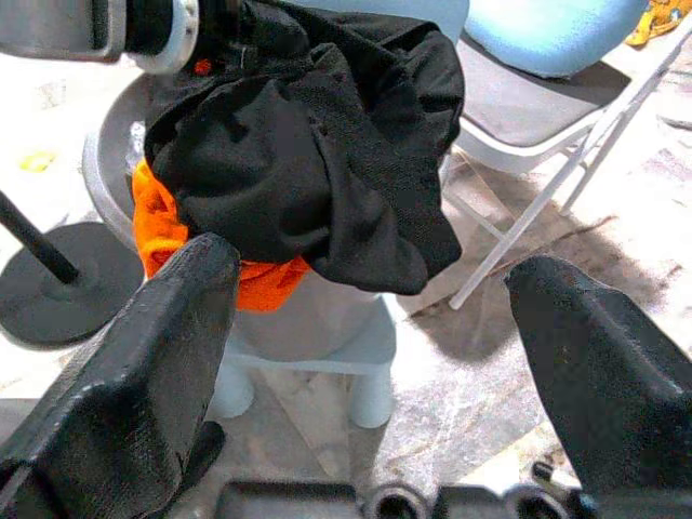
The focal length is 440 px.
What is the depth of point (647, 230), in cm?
107.8
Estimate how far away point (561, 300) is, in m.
0.082
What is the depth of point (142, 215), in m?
0.345
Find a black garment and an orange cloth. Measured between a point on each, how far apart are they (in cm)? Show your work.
Black garment: at (304, 151), depth: about 28.3 cm
Orange cloth: at (267, 285), depth: about 29.9 cm
Difference across the image: about 9.1 cm
Depth difference = 29.9 - 28.3 = 1.6 cm
Distance = sqrt(difference across the image^2 + depth difference^2) = sqrt(9.1^2 + 1.6^2) = 9.2 cm
